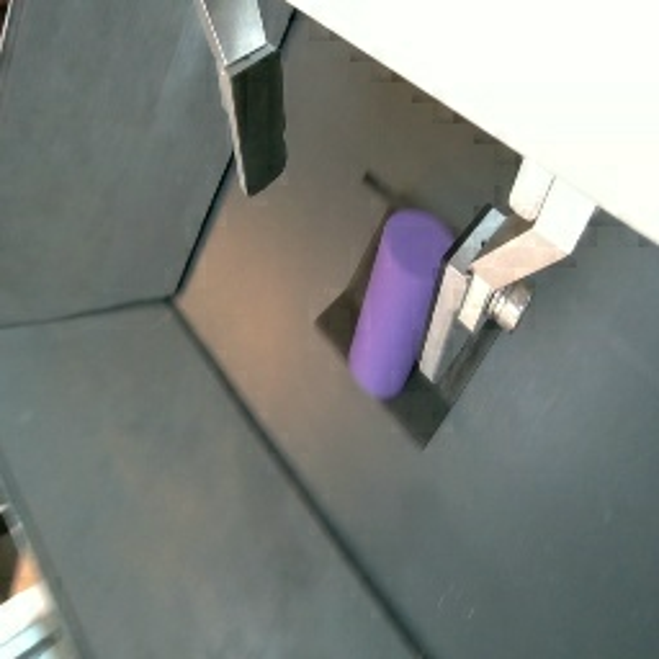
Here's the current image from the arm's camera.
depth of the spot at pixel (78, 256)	43.8 cm.
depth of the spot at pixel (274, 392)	41.5 cm.
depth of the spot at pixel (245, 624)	34.6 cm.
